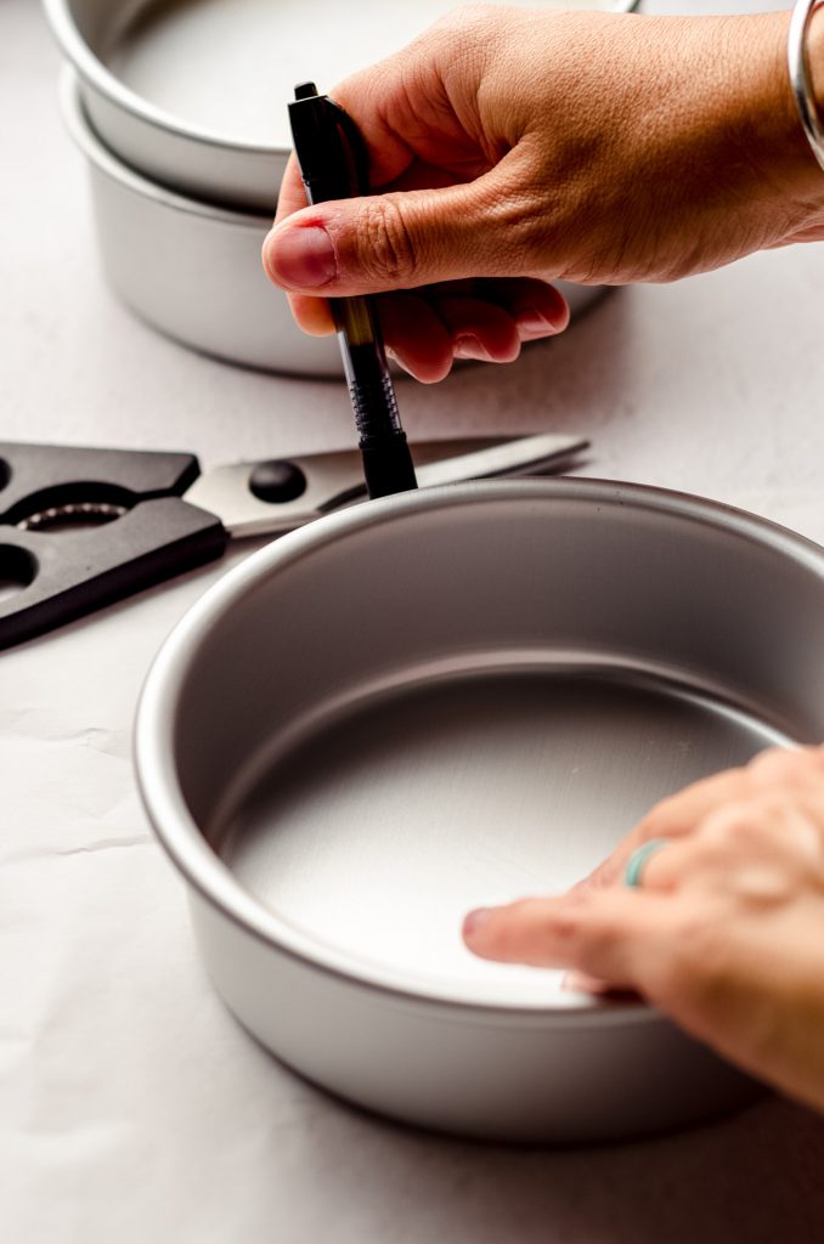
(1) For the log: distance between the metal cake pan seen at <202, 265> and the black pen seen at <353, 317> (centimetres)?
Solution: 9.4 cm
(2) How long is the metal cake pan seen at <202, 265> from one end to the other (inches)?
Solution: 6.5 in
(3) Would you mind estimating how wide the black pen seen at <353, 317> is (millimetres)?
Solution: 11 mm
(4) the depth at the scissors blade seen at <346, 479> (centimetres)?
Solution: 60.5 cm
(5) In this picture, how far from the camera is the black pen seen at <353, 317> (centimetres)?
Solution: 54.9 cm
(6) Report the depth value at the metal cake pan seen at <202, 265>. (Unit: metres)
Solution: 0.626 m
